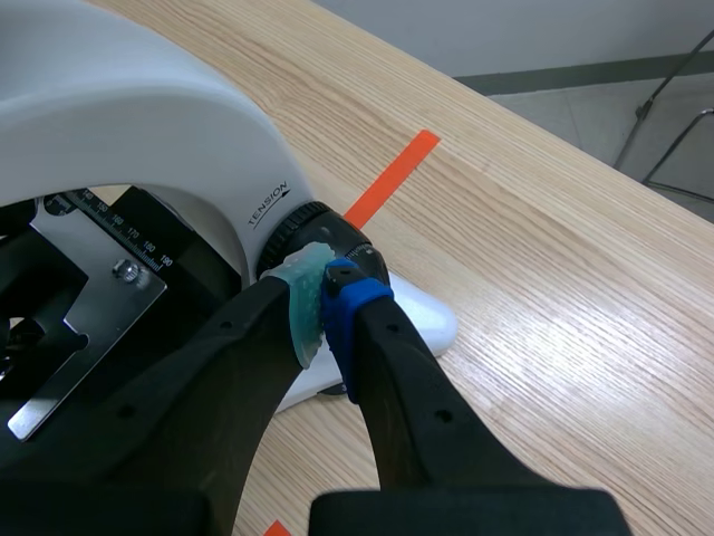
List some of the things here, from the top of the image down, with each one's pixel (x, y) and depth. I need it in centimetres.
metal chair: [643, 112], 128.4 cm
orange tape strip: [425, 141], 41.2 cm

